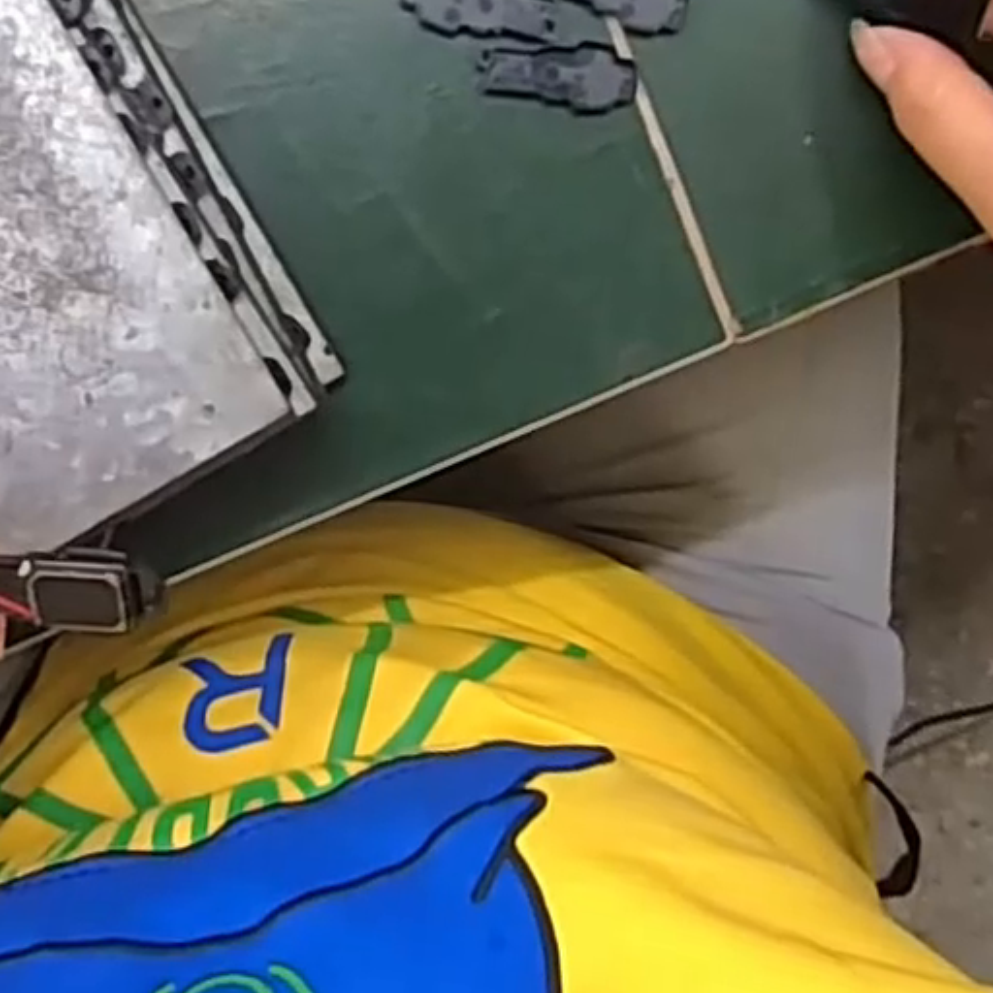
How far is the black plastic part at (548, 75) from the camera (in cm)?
30.8
